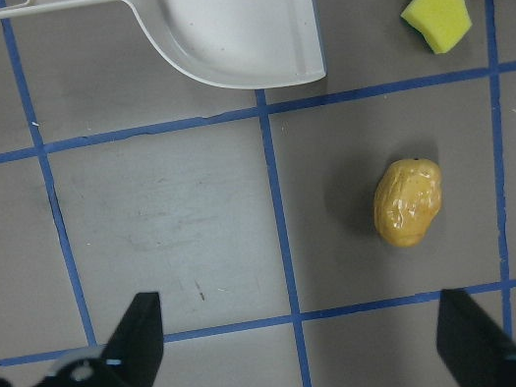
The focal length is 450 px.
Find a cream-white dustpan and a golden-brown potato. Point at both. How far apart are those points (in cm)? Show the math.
Cream-white dustpan: pixel (228, 23), depth ≈ 44.1 cm
Golden-brown potato: pixel (408, 200), depth ≈ 44.2 cm
Gap in the image plane ≈ 24.6 cm
Depth gap = 44.2 - 44.1 = 0.1 cm
Straight-line distance = √(gap in the image plane² + depth gap²) = √(24.6² + 0.1²) = 24.6 cm
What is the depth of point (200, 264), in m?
0.49
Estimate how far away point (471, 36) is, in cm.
46.9
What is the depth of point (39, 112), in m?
0.47
